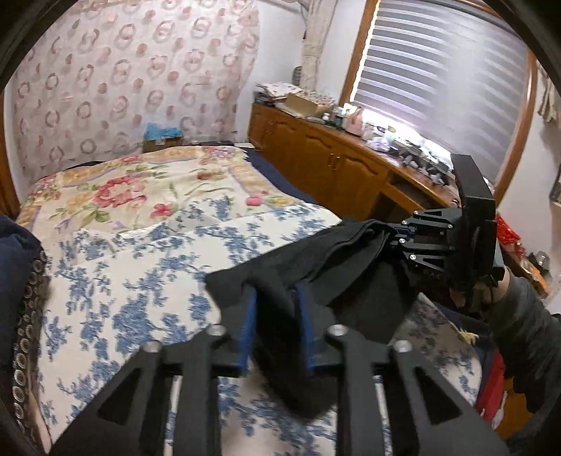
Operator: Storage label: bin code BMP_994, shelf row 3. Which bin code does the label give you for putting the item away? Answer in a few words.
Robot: BMP_994
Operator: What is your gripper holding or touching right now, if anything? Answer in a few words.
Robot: A black garment
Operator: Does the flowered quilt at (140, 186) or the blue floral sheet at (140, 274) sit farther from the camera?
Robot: The flowered quilt is further away.
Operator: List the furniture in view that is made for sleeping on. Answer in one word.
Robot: Bed
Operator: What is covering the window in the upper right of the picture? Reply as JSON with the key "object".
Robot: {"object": "window blind"}
